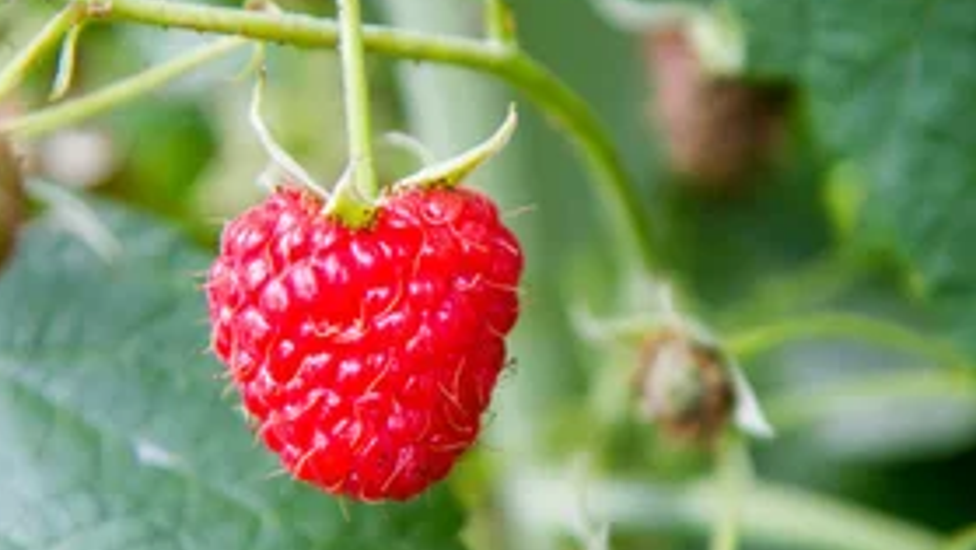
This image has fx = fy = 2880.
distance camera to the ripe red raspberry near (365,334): 17.6 cm.
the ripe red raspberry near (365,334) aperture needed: 2.0 cm.
